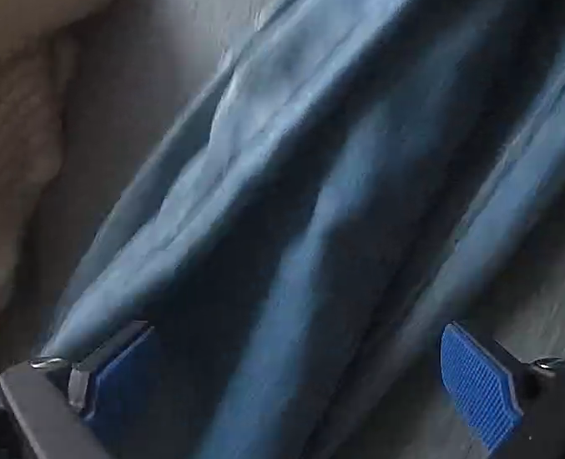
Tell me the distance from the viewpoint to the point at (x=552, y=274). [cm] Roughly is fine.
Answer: 19 centimeters
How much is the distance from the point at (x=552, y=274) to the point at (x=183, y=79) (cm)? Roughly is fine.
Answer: 22 centimeters
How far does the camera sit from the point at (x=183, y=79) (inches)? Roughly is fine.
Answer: 13 inches
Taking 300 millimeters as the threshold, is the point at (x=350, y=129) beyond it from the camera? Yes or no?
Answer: no
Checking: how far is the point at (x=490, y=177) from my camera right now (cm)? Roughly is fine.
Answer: 20 centimeters
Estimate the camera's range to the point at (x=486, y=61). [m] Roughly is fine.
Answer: 0.19 meters
